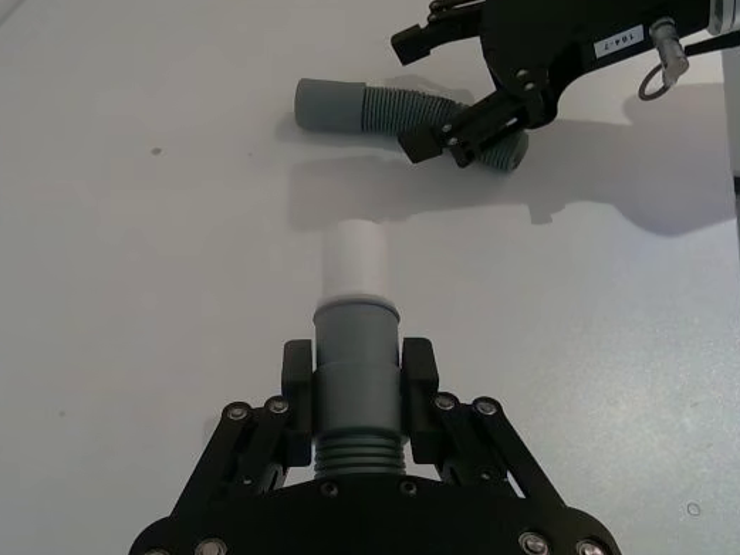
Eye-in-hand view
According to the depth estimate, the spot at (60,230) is two hundred sixty-eight millimetres from the camera.
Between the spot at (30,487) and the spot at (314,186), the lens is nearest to the spot at (30,487).
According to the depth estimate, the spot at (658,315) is two hundred sixty millimetres from the camera.
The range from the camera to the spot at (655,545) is two hundred eleven millimetres.
